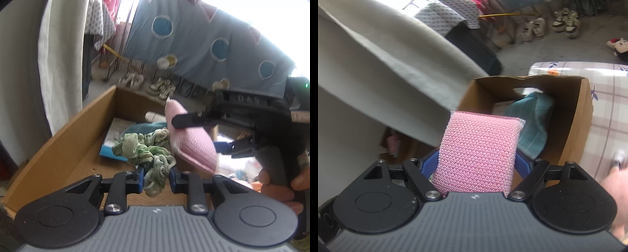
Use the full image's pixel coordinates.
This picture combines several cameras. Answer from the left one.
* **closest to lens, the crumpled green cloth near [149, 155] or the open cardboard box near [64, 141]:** crumpled green cloth
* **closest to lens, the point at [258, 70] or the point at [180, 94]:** point at [258, 70]
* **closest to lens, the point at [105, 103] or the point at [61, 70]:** point at [105, 103]
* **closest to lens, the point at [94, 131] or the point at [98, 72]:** point at [94, 131]
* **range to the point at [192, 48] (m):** 1.137
